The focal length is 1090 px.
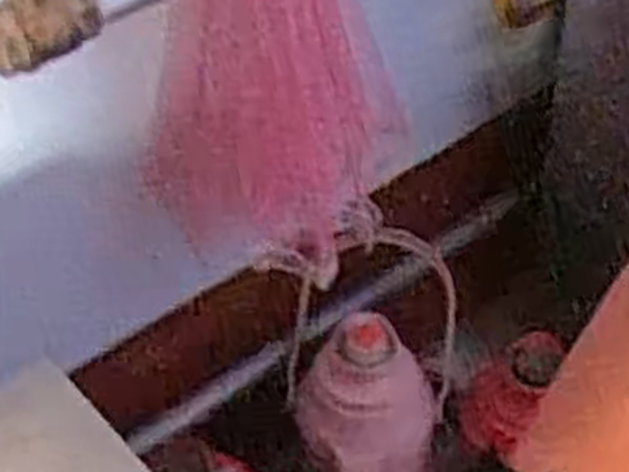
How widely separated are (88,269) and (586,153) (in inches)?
24.07

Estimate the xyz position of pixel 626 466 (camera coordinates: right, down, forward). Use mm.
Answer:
(113, 83, 400)

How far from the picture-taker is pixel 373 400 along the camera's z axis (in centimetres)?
120.2

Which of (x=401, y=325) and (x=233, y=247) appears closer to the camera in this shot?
(x=233, y=247)

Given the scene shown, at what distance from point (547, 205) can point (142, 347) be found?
523 millimetres

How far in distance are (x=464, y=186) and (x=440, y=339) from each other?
20.4cm

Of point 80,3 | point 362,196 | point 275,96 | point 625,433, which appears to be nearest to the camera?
point 625,433

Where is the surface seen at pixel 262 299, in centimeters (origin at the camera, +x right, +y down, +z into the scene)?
(-5.9, 7.1, 125.9)

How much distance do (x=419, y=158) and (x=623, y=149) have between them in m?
0.254

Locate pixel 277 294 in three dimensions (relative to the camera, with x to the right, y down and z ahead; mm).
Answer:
(-43, 66, 1261)

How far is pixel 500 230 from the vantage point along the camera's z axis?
4.460 feet

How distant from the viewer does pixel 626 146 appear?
1.306m

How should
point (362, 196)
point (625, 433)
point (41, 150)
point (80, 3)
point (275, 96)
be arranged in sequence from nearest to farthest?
point (625, 433)
point (80, 3)
point (41, 150)
point (275, 96)
point (362, 196)

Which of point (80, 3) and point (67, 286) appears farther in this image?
point (67, 286)

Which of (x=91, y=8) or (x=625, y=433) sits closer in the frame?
(x=625, y=433)

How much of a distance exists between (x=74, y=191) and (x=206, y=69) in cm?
17.7

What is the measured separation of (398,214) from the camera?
4.252 feet

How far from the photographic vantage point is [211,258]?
1192mm

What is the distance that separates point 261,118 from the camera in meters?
1.112

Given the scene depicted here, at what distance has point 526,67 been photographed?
1319 mm

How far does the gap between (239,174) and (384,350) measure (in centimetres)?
25.1

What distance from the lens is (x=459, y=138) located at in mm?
1322

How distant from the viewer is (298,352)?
1268mm
